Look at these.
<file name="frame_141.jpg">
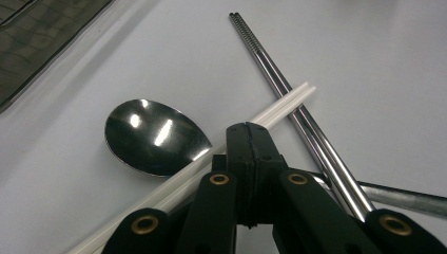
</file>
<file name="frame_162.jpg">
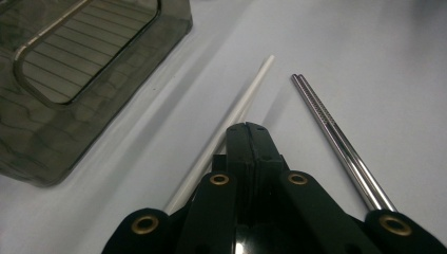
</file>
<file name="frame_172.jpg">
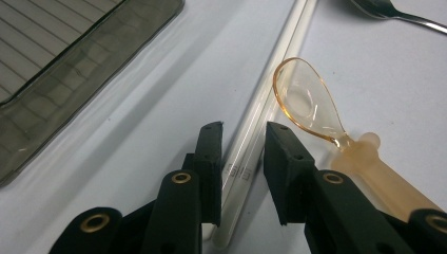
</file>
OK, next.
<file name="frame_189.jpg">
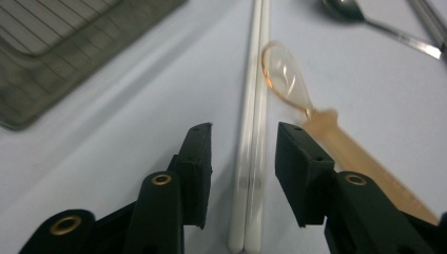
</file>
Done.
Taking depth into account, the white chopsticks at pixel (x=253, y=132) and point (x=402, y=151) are 88 millimeters apart.
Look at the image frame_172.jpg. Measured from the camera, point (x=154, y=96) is 128 millimeters away.
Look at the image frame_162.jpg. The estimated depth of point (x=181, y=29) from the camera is 166 millimeters.
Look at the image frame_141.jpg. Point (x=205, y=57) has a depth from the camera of 147 millimeters.
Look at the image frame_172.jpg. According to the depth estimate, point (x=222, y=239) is 101 millimeters from the camera.
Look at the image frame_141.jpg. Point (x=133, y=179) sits 112 millimeters from the camera.
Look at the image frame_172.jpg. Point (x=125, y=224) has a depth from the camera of 58 millimeters.
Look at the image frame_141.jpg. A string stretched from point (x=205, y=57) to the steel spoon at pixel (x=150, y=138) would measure 69 millimeters.
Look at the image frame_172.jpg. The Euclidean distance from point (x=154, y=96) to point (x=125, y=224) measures 82 millimeters.
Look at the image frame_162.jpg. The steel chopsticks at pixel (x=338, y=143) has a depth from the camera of 127 millimeters.
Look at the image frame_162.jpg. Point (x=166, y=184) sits 121 millimeters from the camera.
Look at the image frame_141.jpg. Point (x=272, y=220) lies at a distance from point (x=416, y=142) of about 102 millimeters.
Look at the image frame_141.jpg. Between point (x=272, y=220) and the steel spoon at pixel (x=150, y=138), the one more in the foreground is point (x=272, y=220).
